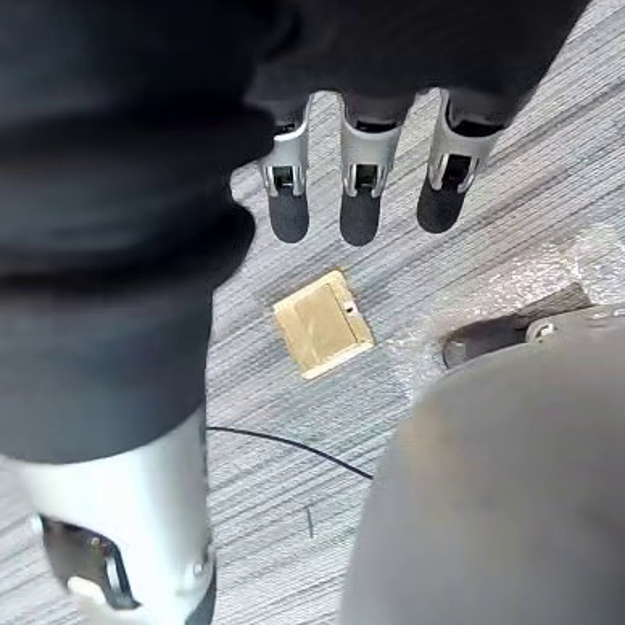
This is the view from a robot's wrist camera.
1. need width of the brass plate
The brass plate measures 10.8 centimeters across.
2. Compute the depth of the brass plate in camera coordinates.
The camera sees the brass plate at a depth of 63.2 centimeters.
